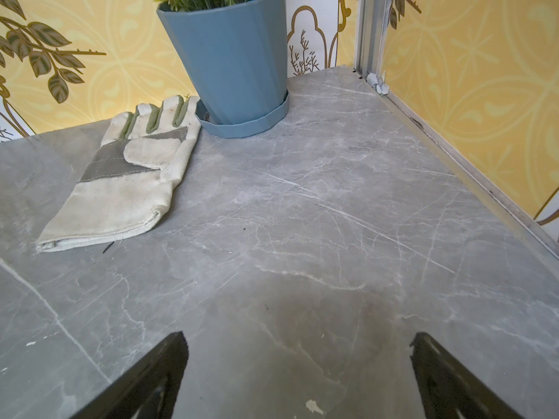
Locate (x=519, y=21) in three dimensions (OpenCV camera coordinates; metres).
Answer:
(0.235, -0.173, 0.218)

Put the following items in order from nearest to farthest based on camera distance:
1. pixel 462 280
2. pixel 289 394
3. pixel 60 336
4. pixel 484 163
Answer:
pixel 289 394 → pixel 462 280 → pixel 60 336 → pixel 484 163

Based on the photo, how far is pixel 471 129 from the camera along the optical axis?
28.5 centimetres

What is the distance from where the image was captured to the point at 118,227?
238mm

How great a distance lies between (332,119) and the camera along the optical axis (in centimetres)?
32.0

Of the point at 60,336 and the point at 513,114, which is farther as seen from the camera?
the point at 513,114

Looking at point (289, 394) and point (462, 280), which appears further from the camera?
point (462, 280)

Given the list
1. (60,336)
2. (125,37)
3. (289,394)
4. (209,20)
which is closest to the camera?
(289,394)

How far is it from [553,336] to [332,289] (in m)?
0.135

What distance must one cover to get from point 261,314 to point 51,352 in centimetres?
15.3

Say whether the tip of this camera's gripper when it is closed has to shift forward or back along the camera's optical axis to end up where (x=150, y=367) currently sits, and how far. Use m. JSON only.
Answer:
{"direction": "back", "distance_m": 0.017}

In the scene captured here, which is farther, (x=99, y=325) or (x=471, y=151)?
(x=471, y=151)

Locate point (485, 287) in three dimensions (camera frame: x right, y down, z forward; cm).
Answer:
(14.6, 5.1, 15.7)

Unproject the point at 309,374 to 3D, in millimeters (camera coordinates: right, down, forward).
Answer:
(19, 94, 143)

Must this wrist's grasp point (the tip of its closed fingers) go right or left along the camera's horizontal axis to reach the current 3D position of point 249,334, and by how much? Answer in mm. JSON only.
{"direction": "left", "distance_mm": 27}

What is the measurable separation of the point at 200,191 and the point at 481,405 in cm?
25.6

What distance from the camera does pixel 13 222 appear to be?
279 millimetres

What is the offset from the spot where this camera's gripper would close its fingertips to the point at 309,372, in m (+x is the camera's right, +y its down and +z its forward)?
(0.013, 0.042, 0.049)

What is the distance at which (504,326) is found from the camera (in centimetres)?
14.1

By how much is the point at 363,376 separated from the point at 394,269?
7.4cm

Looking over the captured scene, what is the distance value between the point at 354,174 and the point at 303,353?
16.8 centimetres

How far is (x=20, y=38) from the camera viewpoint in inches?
14.47

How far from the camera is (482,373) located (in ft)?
0.421

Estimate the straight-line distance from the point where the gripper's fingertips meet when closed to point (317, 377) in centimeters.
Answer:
6.6

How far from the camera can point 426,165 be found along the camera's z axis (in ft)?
0.794

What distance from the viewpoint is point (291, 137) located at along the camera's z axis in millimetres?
306
